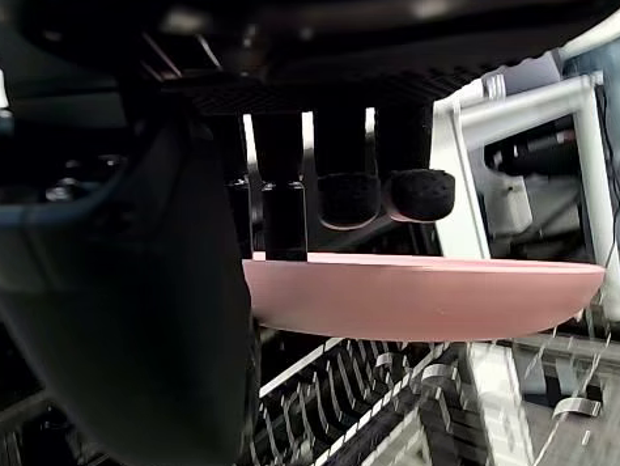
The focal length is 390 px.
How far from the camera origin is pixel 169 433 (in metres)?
0.069

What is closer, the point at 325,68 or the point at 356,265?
the point at 325,68

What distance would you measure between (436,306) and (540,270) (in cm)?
2.9

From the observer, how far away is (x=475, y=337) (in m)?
0.105

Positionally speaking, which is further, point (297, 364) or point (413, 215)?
point (297, 364)

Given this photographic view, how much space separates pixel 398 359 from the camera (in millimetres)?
530

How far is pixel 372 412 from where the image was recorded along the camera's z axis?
500 millimetres

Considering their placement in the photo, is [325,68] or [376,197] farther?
[376,197]

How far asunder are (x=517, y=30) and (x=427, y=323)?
71mm

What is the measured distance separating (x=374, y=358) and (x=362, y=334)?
42.6 cm

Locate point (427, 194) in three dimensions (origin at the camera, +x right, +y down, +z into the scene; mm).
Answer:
(35, -12, 118)

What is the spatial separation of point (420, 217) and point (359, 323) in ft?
0.133

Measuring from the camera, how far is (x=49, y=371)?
58mm

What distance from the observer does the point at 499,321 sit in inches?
4.08

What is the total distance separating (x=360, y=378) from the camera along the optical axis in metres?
0.490

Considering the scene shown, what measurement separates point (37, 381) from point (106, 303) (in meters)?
0.305

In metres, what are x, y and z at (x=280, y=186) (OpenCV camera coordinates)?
(-0.010, -0.016, 0.135)

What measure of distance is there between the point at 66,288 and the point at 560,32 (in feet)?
0.246

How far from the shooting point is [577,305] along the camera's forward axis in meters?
0.117

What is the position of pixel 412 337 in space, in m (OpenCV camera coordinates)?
(0.027, 0.027, 0.105)

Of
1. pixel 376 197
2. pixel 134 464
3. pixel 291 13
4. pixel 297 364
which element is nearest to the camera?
pixel 291 13

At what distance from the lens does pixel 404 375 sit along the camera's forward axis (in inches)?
21.14

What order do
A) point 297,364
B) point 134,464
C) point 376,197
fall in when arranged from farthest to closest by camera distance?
point 297,364 > point 376,197 > point 134,464
